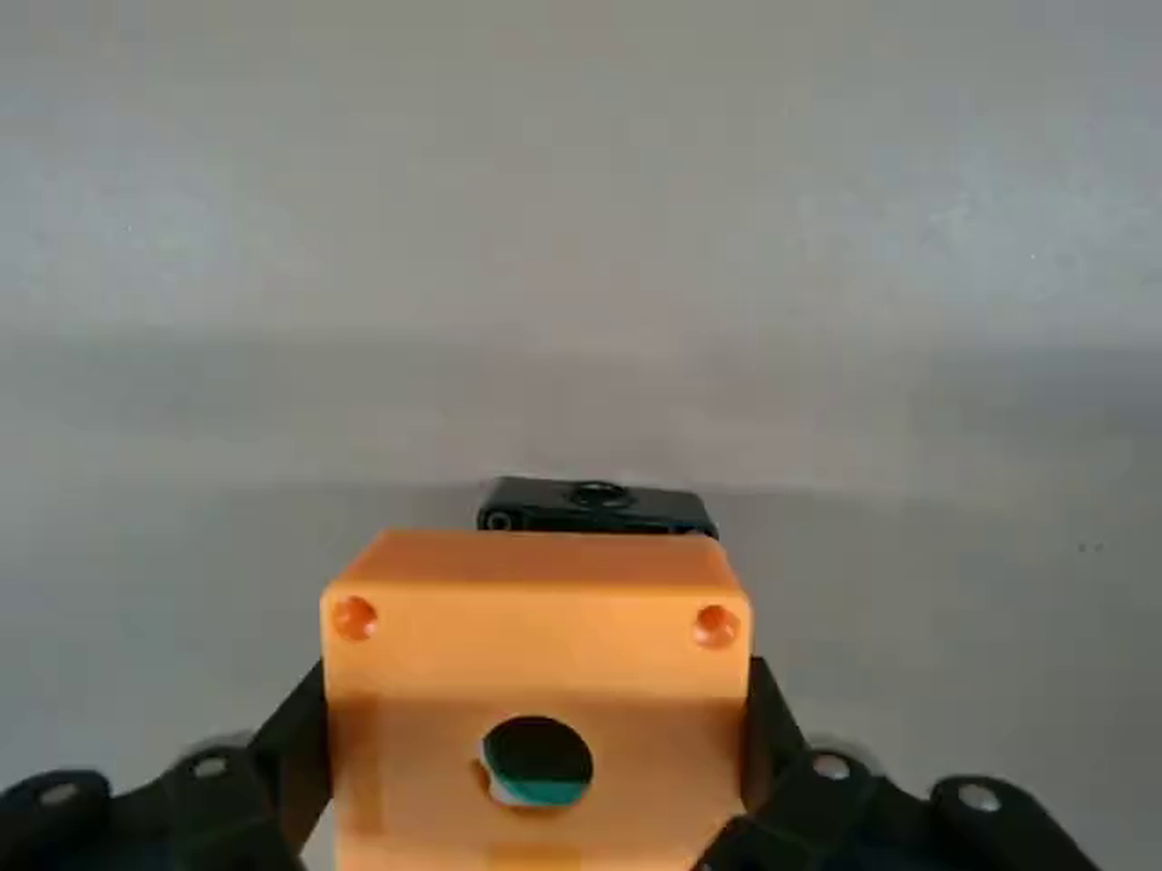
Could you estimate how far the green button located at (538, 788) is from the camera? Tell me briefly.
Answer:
5.1 inches from the camera.
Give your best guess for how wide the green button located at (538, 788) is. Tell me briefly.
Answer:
About 0.8 inches.
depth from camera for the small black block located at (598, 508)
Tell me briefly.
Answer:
The camera is 8.2 inches from the small black block located at (598, 508).
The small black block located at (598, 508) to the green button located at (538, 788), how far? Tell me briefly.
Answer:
That's roughly 3.6 inches.
